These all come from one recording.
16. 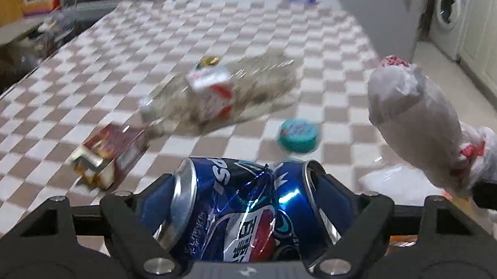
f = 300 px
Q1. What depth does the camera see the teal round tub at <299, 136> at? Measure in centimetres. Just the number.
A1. 36.3

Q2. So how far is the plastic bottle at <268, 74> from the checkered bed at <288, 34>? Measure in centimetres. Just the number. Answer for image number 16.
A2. 29.7

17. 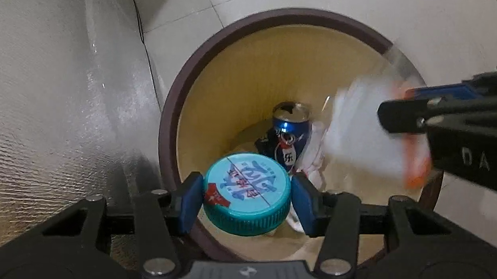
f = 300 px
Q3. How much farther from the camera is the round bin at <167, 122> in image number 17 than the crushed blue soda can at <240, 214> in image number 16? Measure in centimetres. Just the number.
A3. 10.8

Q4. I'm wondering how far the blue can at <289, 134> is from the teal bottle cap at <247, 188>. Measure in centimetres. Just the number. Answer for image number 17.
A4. 28.7

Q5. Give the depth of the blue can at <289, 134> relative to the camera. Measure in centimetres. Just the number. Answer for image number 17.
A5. 41.8

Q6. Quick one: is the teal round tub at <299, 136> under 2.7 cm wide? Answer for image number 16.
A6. no

